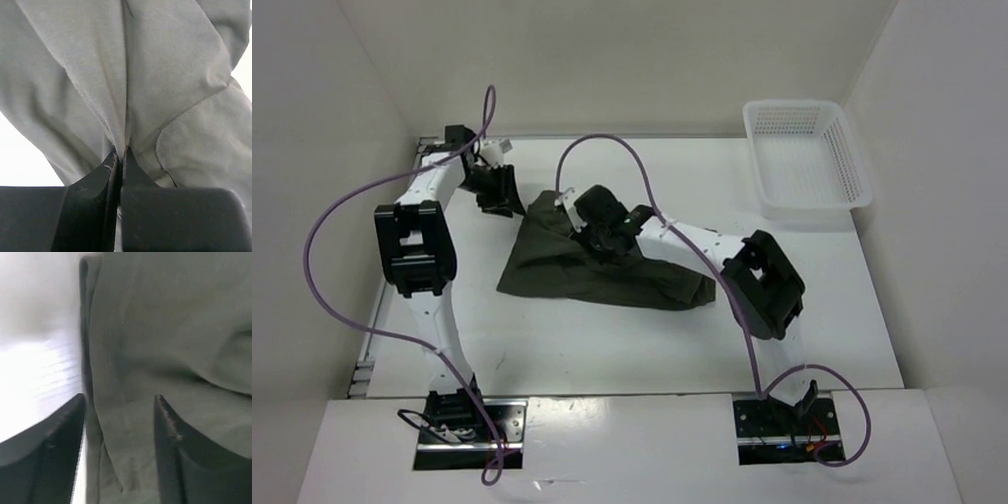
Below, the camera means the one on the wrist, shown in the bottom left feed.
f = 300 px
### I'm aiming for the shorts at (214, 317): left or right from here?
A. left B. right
B.

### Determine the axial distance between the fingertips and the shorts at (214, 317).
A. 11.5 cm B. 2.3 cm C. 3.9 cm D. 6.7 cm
D.

